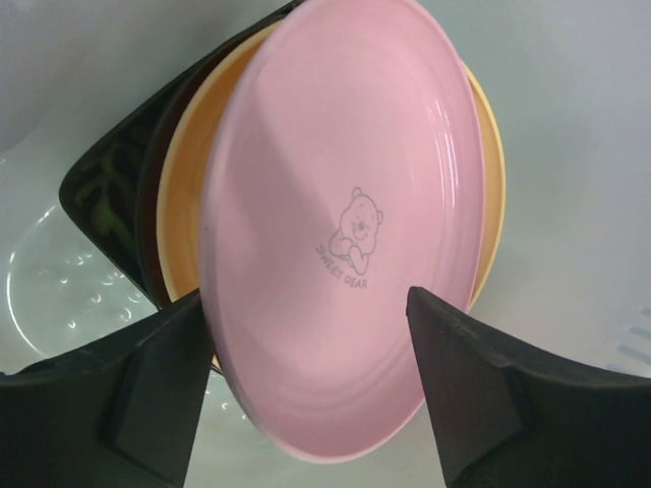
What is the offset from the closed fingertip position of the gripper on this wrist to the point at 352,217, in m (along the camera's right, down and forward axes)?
(0.016, -0.031, 0.024)

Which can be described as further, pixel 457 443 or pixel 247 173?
pixel 247 173

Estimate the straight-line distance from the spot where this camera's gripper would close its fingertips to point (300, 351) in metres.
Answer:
0.026

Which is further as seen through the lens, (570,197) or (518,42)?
(570,197)

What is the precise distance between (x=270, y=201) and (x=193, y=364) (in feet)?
0.187

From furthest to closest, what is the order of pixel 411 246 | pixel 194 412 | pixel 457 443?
1. pixel 411 246
2. pixel 194 412
3. pixel 457 443

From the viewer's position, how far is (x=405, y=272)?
205 mm

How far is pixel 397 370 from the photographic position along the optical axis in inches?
7.86

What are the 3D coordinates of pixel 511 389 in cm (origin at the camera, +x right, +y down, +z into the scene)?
(3.5, 2.6, 7.2)

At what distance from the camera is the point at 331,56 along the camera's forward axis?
14.0 centimetres

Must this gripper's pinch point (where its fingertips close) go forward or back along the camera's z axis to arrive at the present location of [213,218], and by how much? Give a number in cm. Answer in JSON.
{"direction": "back", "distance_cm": 4.1}

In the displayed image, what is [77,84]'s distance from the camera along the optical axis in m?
0.185

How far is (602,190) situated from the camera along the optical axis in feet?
0.738

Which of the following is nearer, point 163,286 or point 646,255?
point 163,286

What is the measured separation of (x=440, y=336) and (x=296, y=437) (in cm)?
6.8

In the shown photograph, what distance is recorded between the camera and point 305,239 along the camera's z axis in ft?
0.508

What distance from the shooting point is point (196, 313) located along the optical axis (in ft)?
0.402

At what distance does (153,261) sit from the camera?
181 millimetres

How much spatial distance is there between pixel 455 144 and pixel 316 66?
3.79 inches

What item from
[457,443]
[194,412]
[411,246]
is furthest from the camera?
[411,246]

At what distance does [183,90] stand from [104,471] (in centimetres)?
14.5

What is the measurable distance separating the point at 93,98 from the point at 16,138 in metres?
0.038

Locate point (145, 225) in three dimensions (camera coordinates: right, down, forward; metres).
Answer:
(-0.076, -0.010, 0.175)

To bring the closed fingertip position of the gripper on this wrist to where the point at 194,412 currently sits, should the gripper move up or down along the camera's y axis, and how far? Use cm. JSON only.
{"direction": "down", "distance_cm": 3.2}

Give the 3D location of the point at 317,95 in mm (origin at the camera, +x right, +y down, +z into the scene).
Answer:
(0, -54, 141)

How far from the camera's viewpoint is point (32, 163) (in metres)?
0.184
